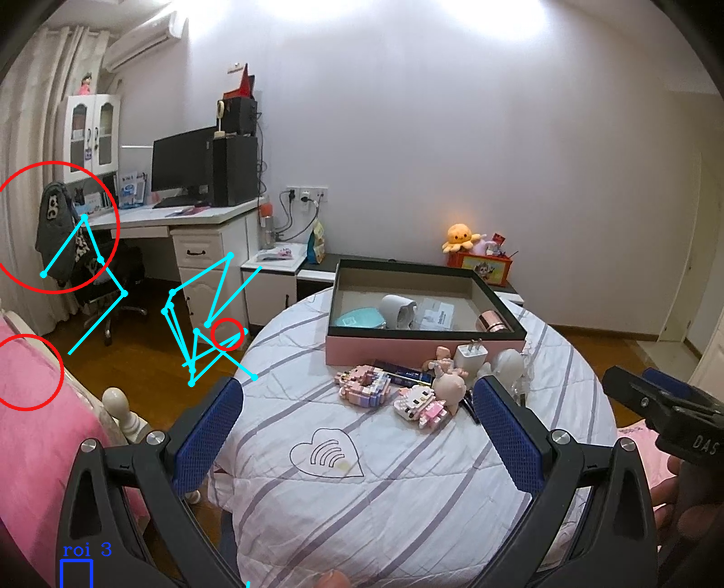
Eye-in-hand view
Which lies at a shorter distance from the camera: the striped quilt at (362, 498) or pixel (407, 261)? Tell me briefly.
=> Pretty sure it's the striped quilt at (362, 498).
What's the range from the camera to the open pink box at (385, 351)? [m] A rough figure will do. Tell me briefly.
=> It's about 0.3m away.
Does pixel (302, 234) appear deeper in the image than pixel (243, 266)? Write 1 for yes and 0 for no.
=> 1
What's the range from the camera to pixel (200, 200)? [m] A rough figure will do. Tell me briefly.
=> Pixel (200, 200) sits about 1.3m away.
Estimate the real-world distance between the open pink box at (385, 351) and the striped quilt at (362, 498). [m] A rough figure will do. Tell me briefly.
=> About 0.2m apart.
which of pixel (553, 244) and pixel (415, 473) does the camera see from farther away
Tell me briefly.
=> The more distant is pixel (553, 244).
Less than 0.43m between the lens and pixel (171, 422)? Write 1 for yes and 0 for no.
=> 0
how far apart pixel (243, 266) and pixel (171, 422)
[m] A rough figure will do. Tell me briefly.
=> About 0.8m.
